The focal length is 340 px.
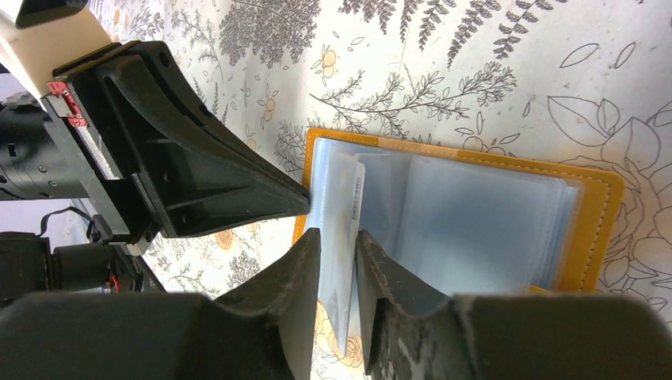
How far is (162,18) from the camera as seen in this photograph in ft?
1.202

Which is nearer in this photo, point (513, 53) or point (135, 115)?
point (513, 53)

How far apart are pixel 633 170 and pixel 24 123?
0.865 ft

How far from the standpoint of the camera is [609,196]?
11.8cm

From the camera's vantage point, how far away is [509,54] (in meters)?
0.140

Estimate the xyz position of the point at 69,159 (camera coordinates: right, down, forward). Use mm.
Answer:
(-127, -16, 159)

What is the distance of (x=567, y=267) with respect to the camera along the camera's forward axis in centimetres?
12.6

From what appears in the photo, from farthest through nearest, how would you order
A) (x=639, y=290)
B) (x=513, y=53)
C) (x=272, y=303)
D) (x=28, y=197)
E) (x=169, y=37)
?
(x=169, y=37) → (x=28, y=197) → (x=513, y=53) → (x=639, y=290) → (x=272, y=303)

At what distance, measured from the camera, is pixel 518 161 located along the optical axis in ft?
0.452

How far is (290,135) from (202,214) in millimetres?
76

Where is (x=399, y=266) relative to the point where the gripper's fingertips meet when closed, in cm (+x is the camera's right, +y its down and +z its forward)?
(1.8, 0.3, -5.1)

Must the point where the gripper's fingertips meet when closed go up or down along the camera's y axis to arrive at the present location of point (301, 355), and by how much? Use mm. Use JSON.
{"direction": "down", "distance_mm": 20}

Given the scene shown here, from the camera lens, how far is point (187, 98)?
183 mm

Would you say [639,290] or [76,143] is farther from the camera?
[76,143]

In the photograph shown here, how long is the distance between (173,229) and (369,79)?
13.8 centimetres

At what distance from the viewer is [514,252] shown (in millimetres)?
135

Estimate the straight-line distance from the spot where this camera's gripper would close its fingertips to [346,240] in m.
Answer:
0.007

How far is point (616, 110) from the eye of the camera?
11.8cm

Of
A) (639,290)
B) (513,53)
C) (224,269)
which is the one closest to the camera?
(639,290)

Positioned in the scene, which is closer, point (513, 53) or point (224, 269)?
point (513, 53)

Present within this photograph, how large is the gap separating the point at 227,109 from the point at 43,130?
13.4 cm

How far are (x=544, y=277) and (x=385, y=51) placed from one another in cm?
13.0

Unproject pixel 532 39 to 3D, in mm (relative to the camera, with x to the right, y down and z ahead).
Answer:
(77, -61, 135)

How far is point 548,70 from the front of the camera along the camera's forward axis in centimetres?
13.1

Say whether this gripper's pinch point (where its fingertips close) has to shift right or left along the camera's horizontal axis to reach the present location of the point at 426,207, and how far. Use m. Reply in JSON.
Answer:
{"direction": "right", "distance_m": 0.042}

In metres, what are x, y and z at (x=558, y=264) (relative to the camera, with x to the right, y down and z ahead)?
(0.082, 0.026, 0.127)

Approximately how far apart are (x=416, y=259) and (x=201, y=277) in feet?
0.757
